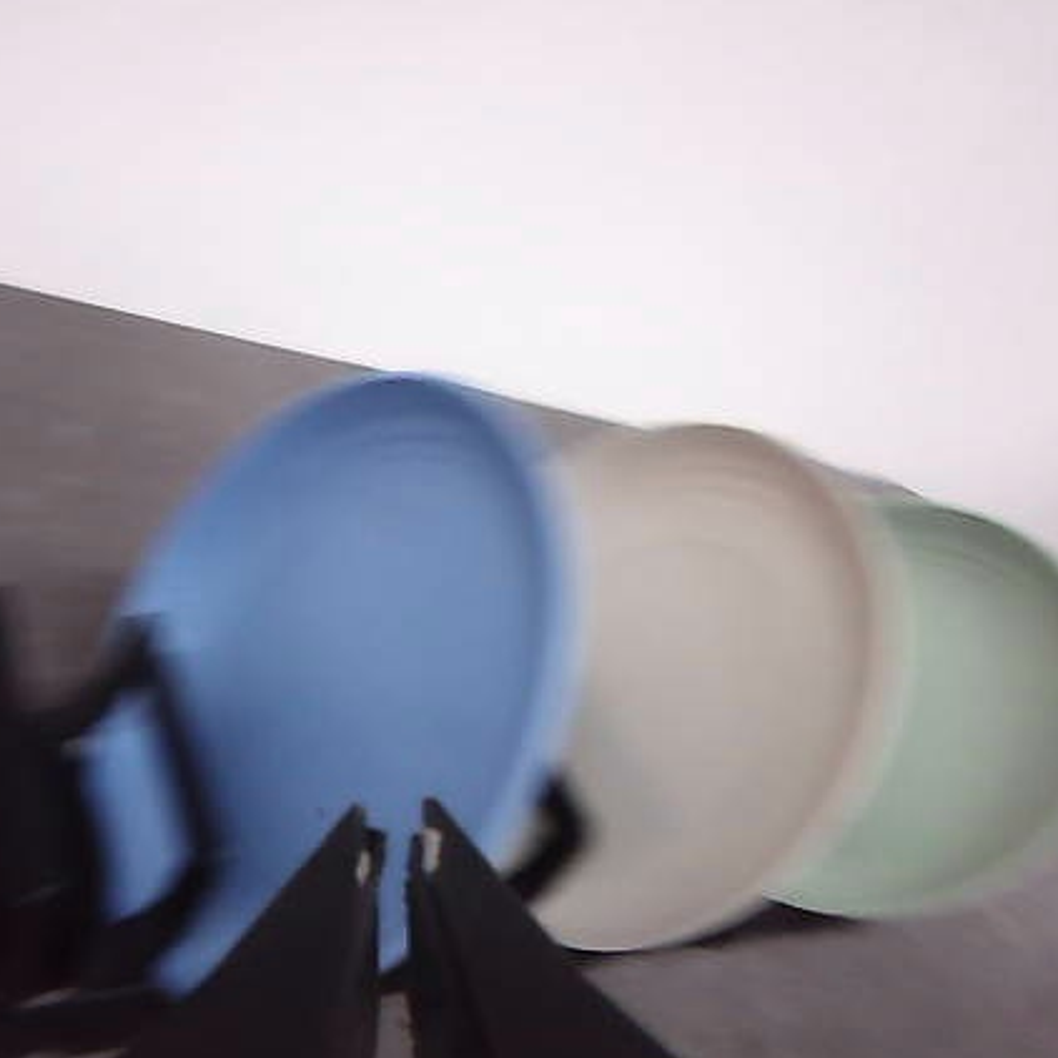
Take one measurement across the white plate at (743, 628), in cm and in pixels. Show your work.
Real size ≈ 18.3 cm
Edge pixels: (709, 928), (737, 429)
Size in pixels = √((737 - 709)² + (928 - 429)²) = 500 px
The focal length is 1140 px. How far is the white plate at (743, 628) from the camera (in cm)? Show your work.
Distance = focal length · real size / size in pixels = 1140 · 18.3 / 500 = 41.7 cm
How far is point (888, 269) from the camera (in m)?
0.938
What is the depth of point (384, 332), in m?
0.813
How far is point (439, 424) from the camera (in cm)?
36.3
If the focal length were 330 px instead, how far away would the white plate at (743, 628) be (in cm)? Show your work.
Distance = focal length · real size / size in pixels = 330 · 18.3 / 500 = 12.1 cm
